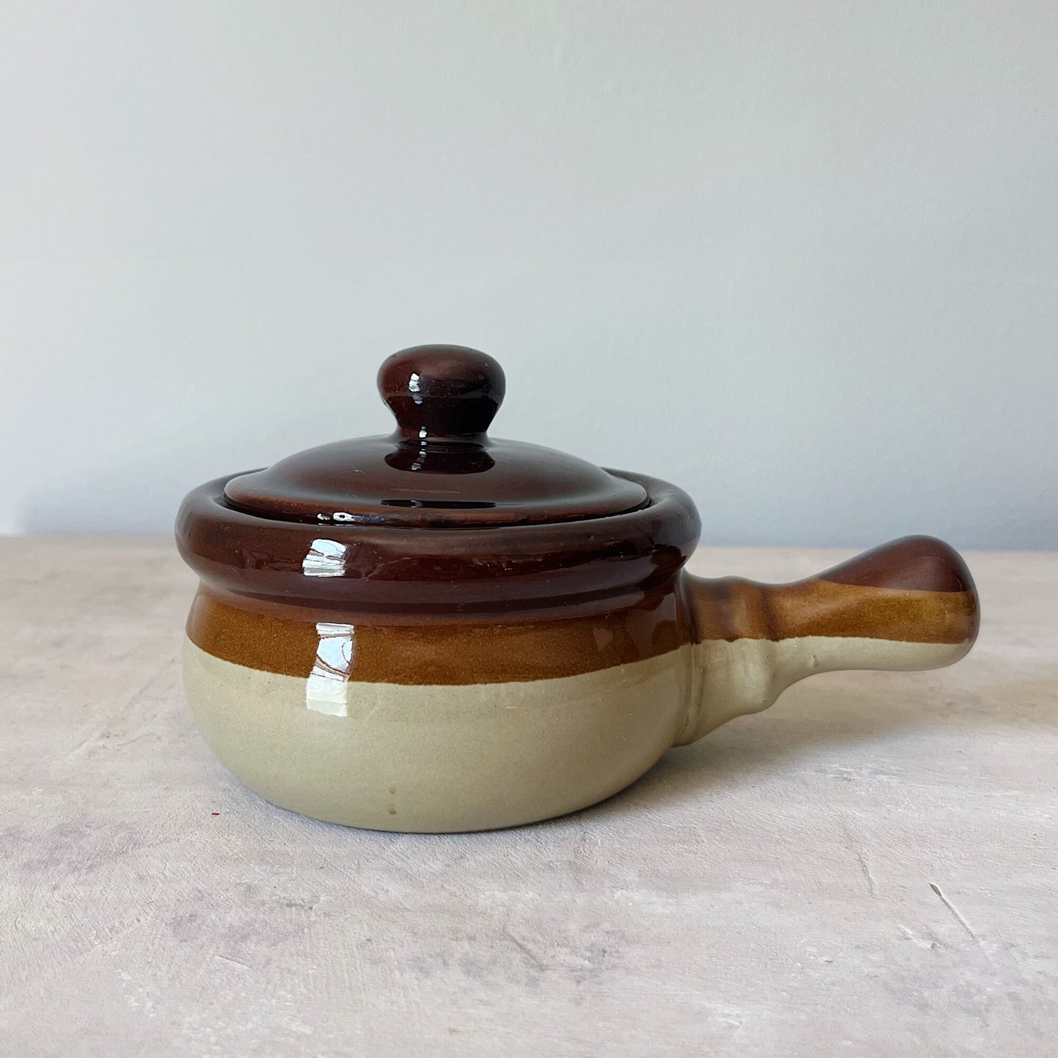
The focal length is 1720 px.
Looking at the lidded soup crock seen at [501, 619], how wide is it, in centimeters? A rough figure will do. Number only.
11
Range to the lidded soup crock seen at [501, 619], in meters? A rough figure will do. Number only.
0.41
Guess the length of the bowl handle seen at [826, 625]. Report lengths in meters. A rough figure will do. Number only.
0.08
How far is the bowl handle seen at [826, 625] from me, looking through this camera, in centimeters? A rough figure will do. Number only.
46
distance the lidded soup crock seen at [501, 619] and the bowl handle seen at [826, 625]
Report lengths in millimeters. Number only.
102
